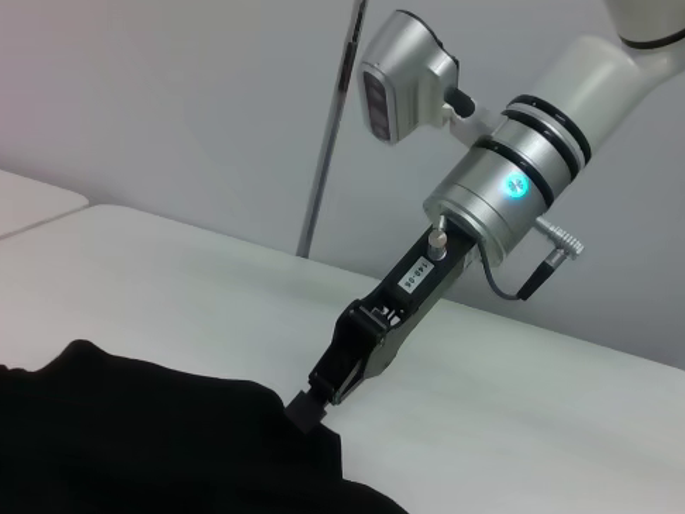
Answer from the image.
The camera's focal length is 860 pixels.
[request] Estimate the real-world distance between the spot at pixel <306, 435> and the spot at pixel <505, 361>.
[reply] 26.6cm
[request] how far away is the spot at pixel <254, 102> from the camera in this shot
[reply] 78.4cm
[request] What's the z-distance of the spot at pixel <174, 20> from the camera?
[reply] 77.8cm
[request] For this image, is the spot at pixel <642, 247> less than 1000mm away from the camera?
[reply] yes
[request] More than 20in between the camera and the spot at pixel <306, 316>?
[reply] yes
